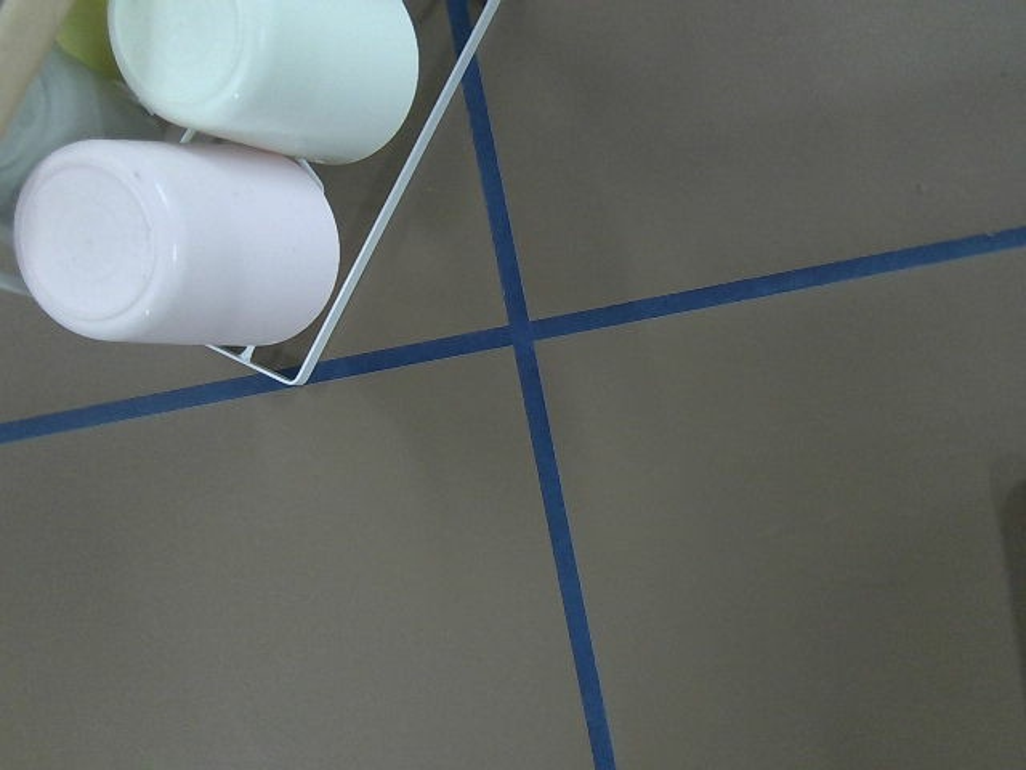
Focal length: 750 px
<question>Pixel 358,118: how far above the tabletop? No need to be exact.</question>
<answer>4 inches</answer>
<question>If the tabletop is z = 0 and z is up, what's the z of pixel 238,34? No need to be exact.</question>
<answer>6 inches</answer>
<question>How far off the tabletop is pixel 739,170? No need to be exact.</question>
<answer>0 inches</answer>
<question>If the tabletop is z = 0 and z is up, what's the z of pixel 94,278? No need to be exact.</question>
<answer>6 inches</answer>
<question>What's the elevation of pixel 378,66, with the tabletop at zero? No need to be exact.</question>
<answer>4 inches</answer>
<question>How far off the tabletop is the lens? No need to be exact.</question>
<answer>14 inches</answer>
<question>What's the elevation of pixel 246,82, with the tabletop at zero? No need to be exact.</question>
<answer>6 inches</answer>
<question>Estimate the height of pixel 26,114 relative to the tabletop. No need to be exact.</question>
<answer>6 inches</answer>
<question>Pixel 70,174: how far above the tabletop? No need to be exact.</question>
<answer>6 inches</answer>
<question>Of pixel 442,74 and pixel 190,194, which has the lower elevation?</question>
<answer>pixel 442,74</answer>
